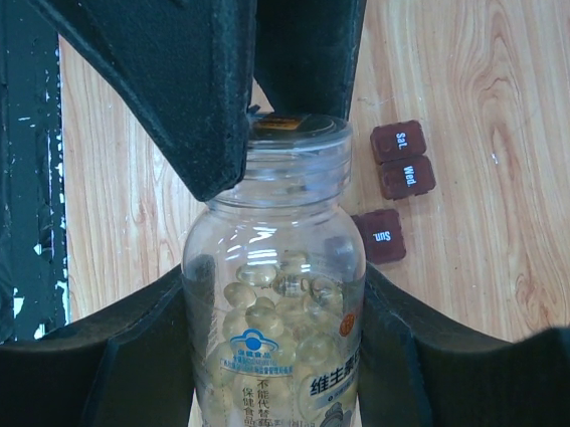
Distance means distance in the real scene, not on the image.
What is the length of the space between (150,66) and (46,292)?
29.0 centimetres

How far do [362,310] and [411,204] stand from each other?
0.229 meters

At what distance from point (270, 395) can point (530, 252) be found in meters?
0.303

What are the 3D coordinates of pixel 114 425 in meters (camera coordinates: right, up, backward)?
(-0.030, -0.038, -0.070)

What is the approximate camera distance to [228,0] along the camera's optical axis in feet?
0.199

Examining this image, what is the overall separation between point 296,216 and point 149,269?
0.241 m

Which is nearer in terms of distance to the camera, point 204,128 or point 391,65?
point 204,128

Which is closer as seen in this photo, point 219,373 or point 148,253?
point 219,373

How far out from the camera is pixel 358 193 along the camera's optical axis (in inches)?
12.47

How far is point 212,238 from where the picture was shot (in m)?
0.097

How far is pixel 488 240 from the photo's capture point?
0.316 meters

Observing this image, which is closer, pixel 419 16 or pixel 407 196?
pixel 407 196

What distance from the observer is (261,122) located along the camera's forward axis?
93 mm

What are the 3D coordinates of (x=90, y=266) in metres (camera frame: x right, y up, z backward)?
(-0.149, -0.041, -0.303)

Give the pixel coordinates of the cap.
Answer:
(297,134)

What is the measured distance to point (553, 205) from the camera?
1.055 ft

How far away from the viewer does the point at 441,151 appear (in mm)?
323

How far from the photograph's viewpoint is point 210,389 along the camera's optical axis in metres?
0.102
